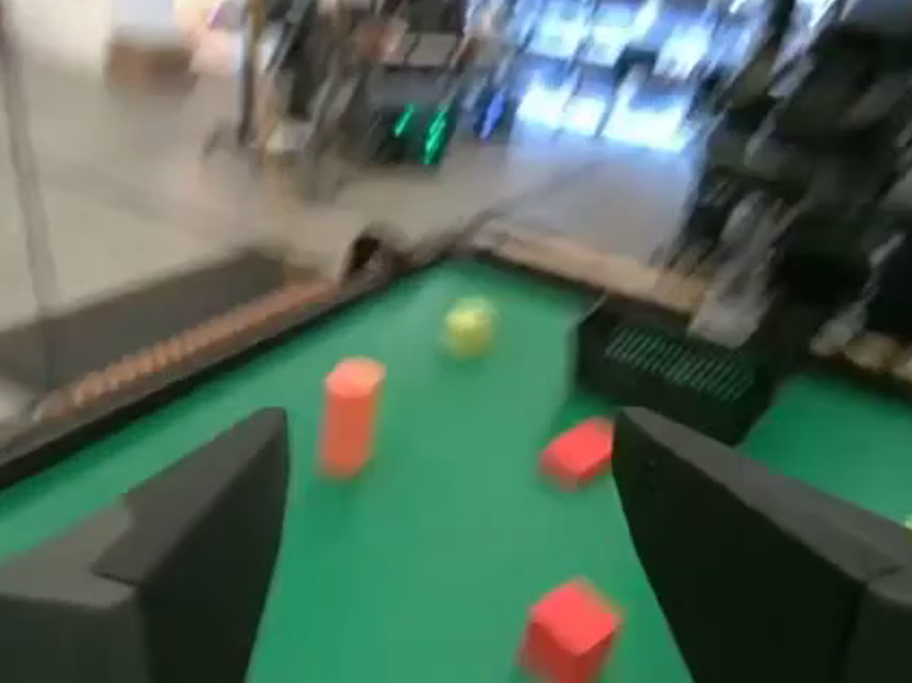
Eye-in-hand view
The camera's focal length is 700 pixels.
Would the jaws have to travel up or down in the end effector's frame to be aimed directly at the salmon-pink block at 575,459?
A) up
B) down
B) down
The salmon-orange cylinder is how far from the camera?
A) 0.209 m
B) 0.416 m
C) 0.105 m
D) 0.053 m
B) 0.416 m
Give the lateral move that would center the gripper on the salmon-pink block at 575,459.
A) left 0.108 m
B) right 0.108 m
B) right 0.108 m
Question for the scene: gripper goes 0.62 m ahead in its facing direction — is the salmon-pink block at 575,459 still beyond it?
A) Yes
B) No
B) No
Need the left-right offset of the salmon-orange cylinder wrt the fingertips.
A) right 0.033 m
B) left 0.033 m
B) left 0.033 m
